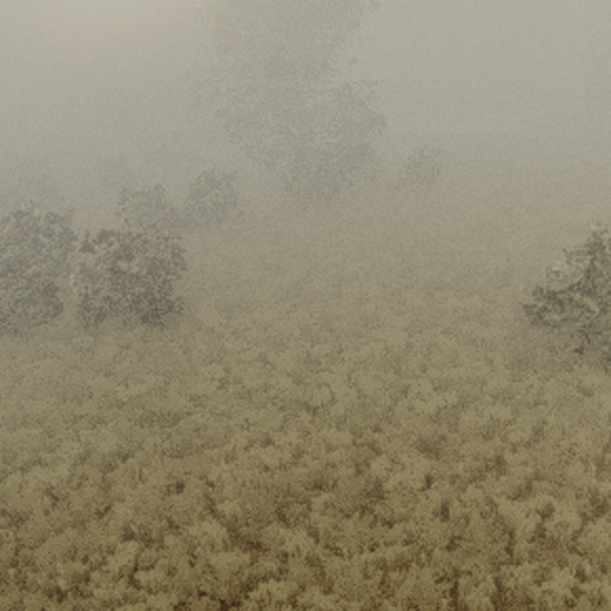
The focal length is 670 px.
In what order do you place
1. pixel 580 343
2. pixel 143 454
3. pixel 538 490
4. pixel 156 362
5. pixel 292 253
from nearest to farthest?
pixel 538 490 < pixel 143 454 < pixel 580 343 < pixel 156 362 < pixel 292 253

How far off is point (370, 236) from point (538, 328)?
456 inches

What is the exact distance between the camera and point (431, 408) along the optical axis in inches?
524

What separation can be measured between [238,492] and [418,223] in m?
18.6

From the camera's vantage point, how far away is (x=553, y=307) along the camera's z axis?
49.0ft

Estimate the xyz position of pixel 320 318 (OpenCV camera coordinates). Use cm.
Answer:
(43, 29, 1852)

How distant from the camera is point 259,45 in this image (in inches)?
1285

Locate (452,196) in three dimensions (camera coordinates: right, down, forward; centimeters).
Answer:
(721, -541, 3227)

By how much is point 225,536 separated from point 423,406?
4799mm

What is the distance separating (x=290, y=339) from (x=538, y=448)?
24.9 ft

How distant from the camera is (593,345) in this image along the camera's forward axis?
15396mm

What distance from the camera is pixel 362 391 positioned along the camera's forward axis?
15.1 m

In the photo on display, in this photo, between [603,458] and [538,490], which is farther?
[603,458]

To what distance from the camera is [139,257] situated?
19.7 meters

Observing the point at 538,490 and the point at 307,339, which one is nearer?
the point at 538,490

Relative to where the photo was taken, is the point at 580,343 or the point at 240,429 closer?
the point at 240,429

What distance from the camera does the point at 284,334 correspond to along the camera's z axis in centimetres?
1810

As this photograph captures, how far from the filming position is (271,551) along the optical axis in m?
10.6

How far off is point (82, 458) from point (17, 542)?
98.6 inches

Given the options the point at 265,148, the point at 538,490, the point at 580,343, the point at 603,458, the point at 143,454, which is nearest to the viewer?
the point at 538,490
